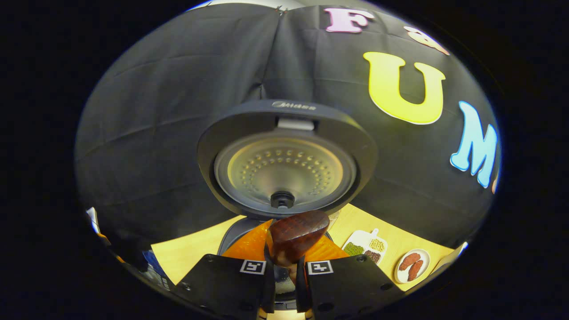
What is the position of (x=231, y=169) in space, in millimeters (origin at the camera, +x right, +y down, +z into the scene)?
(-70, 7, 180)

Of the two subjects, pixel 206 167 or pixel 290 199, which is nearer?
pixel 206 167

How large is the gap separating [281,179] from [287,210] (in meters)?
0.09

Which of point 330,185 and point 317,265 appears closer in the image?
point 317,265

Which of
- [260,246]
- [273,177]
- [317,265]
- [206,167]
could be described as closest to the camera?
[317,265]

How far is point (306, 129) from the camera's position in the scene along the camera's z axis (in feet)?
0.39

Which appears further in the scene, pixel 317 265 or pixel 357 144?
pixel 357 144

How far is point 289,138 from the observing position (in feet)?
0.45

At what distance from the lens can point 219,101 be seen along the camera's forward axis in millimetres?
756

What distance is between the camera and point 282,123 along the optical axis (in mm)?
118

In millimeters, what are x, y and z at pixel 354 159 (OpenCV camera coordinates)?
(79, -6, 146)

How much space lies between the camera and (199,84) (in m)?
0.61

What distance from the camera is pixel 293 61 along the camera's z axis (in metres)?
0.53

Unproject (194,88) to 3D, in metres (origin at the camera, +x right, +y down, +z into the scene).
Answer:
(-0.541, -0.519, 0.604)

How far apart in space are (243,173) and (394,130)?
0.51 metres

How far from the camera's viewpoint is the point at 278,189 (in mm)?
223

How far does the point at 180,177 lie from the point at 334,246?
1.00 metres

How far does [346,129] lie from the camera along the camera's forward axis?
0.12 meters

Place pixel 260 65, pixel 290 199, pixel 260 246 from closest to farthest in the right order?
1. pixel 260 246
2. pixel 290 199
3. pixel 260 65

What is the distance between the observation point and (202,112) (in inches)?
28.40

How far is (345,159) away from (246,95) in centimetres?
76.5

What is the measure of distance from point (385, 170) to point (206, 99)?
40.56 inches

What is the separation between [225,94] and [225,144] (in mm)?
843
